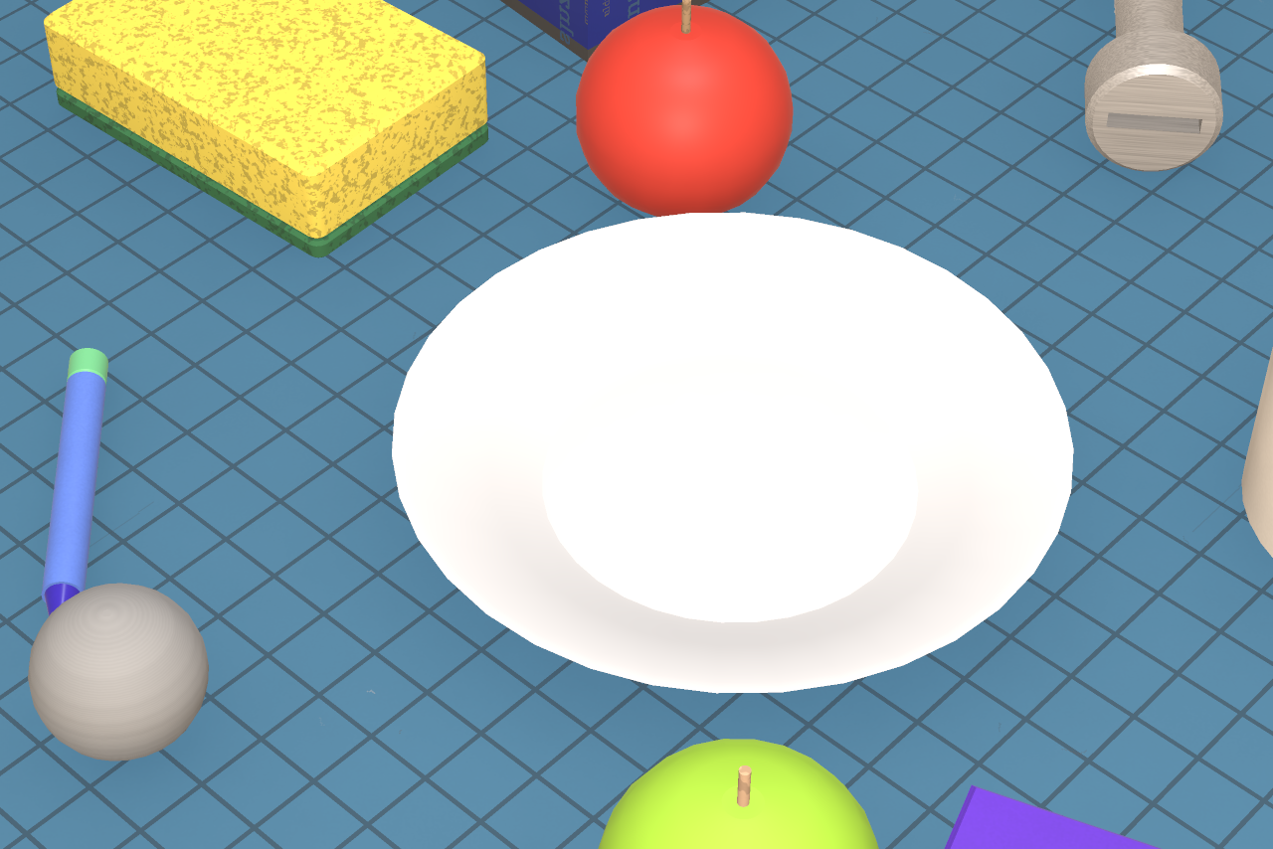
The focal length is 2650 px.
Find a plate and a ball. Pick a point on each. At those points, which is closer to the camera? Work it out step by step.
Plate: at (732, 452), depth ≈ 66.9 cm
Ball: at (118, 672), depth ≈ 57.6 cm
Depths: 57.6 < 66.9
Answer: ball
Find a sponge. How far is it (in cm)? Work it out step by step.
Position in the image: (276, 101)
Opposite edges: (98, 128), (487, 128)
Apparent size = 487 − 98 = 389 px
True size ≈ 11.2 cm
Depth = focal length × true size / apparent size = 2650 × 11.2 / 389 = 76.3 cm
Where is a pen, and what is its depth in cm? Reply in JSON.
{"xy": [76, 478], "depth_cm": 65.3}
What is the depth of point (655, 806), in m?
0.532
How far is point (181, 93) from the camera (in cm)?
72.8
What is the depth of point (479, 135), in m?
0.758
